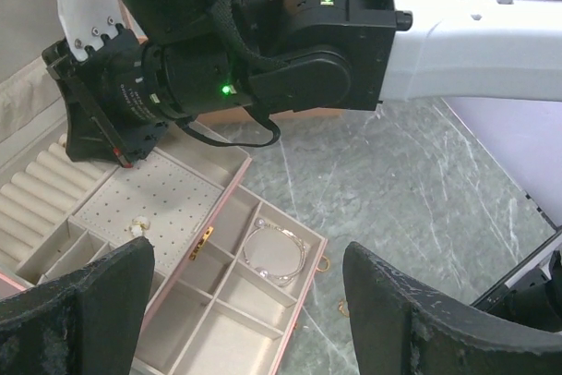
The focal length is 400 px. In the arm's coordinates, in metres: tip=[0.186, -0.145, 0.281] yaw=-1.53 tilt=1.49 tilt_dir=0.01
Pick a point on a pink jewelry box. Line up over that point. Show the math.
Pink jewelry box: at (24, 211)
Spot straight below the gripper: (158, 370)
Error right in the image ~ -0.133 m
Error up in the image ~ 0.108 m
Image right, in the arm's axes = (cos(yaw), sin(yaw)) = (cos(-1.53), sin(-1.53)) = (0.041, -0.999)
Image up, in the arm's axes = (-sin(yaw), cos(yaw)) = (0.999, 0.041)
Move = error right * image right + error up * image up = -0.133 * (0.041, -0.999) + 0.108 * (0.999, 0.041) = (0.102, 0.137) m
New position = tip + move = (0.186, -0.145) + (0.102, 0.137) = (0.288, -0.008) m
Length of the move = sqrt(0.102**2 + 0.137**2) = 0.171 m
Lined up before the move (within 0.02 m)? 0.171 >= 0.02, so no
